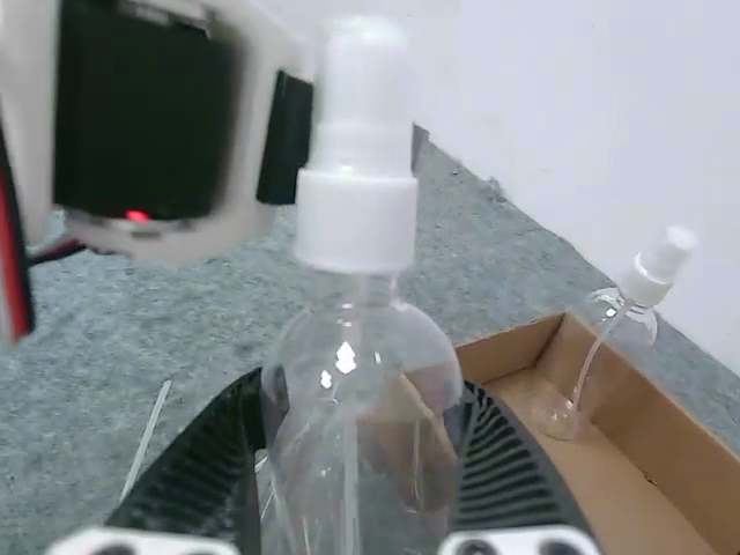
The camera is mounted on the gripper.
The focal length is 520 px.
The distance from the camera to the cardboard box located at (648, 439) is 12 inches.
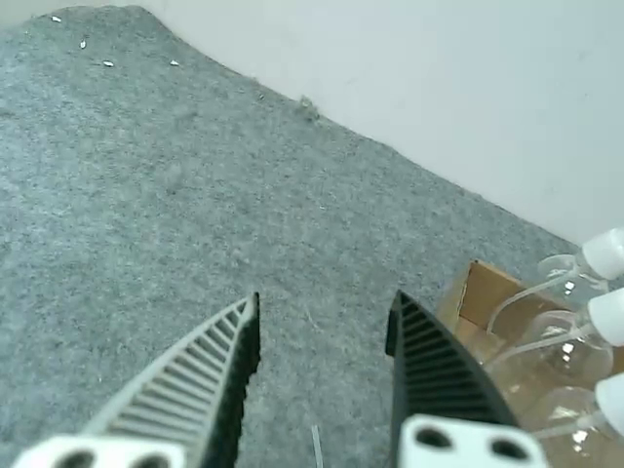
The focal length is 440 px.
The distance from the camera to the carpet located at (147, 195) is 14 inches.
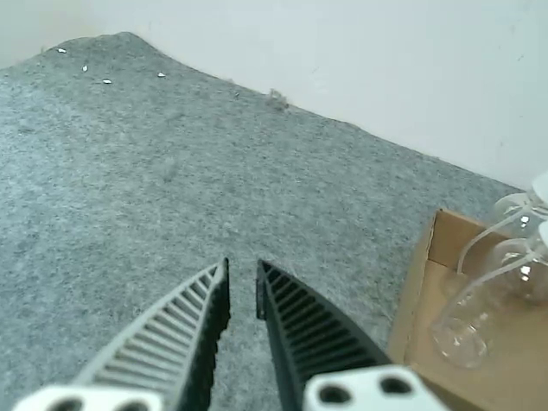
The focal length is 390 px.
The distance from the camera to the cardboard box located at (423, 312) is 13 inches.
